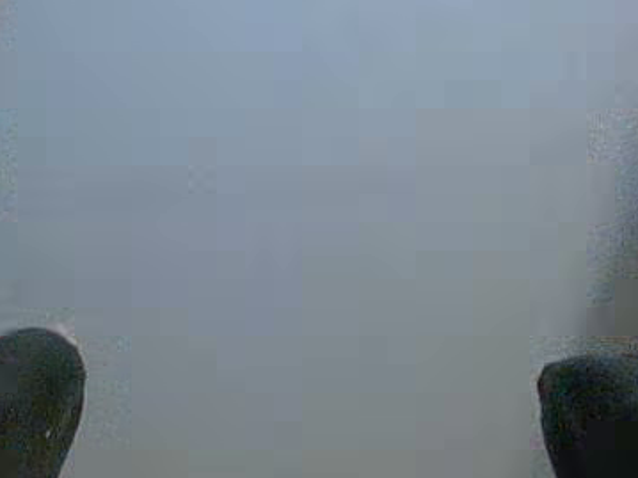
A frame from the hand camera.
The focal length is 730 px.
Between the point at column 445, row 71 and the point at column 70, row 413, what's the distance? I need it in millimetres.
490 mm
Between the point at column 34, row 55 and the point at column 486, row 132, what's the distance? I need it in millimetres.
333 mm
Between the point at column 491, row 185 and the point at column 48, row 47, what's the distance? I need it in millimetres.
353 mm
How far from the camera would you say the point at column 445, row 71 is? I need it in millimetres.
543 mm
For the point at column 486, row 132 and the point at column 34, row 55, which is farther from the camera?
the point at column 486, row 132
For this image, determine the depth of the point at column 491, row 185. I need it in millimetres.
606 mm
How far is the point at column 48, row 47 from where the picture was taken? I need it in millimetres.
439 mm
